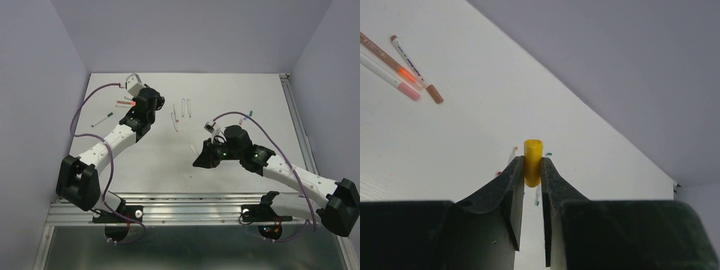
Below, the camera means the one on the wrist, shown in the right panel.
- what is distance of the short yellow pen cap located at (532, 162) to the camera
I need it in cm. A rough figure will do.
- 14 centimeters or so.
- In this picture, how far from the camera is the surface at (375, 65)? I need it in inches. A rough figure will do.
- I'd estimate 12 inches.
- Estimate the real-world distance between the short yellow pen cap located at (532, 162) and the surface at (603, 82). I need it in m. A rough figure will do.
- About 0.45 meters, straight-line.
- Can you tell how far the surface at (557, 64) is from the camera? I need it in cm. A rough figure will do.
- It's roughly 53 centimeters from the lens.
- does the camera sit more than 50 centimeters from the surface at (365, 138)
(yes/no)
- no
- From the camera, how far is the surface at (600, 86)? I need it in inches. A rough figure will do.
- Estimated at 22 inches.
